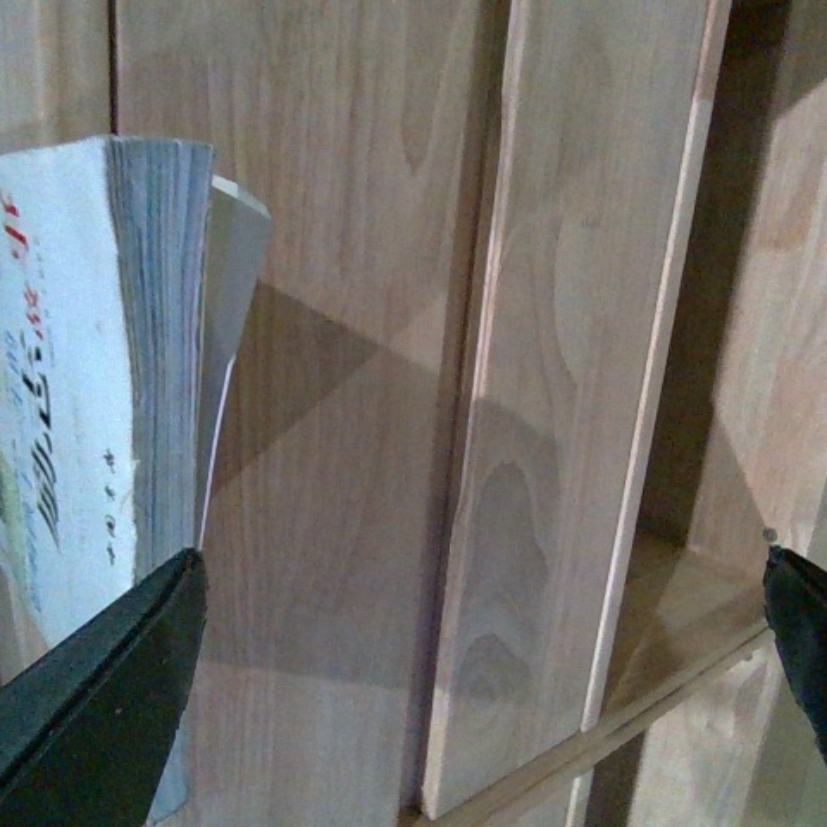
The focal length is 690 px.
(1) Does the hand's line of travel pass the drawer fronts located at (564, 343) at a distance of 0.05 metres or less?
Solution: no
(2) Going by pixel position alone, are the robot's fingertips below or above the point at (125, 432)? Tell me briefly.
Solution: The robot's fingertips appear below the point at (125, 432) in the shot.
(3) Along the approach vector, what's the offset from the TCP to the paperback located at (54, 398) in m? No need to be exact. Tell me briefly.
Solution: 0.07 metres forward.
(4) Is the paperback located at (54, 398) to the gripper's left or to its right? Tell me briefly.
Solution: Confirmed: left.
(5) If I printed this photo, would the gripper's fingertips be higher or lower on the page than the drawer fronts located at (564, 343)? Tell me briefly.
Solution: The gripper's fingertips are lower in the photo.
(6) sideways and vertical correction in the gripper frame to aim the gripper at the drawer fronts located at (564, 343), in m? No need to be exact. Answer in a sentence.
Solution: Move the gripper 0.06 metres right and 0.07 metres down.
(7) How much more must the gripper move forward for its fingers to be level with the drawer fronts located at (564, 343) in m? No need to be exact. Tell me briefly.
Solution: About 0.25 metres, forward only.
